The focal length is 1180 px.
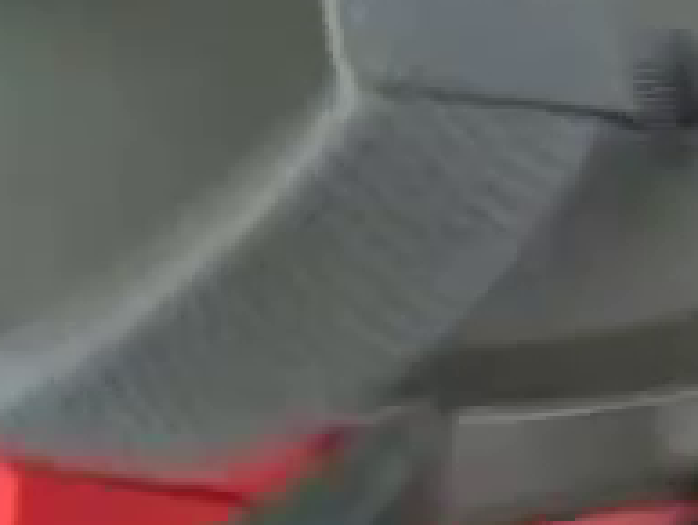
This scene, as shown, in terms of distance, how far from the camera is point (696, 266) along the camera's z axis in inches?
6.11

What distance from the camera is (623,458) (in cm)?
41.9

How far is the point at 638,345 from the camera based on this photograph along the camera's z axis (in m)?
0.155

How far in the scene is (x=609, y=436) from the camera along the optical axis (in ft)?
1.396

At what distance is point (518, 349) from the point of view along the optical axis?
0.518ft

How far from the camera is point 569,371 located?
156 millimetres

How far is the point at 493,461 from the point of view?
452 mm
